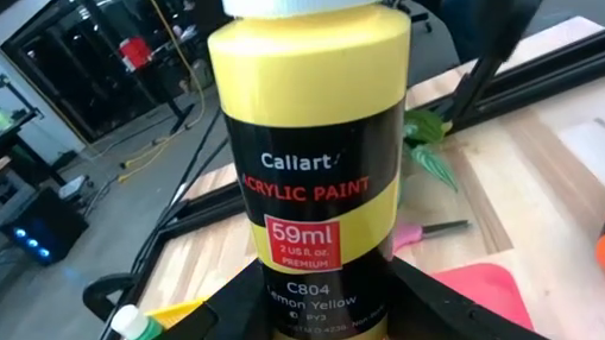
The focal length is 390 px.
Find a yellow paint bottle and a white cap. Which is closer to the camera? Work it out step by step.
Yellow paint bottle: pixel (309, 57), depth ≈ 5.3 cm
White cap: pixel (130, 322), depth ≈ 36.2 cm
Depths: 5.3 < 36.2
Closer to the camera: yellow paint bottle
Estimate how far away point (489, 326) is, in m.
0.07
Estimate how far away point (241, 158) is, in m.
0.07
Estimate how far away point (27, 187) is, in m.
3.33
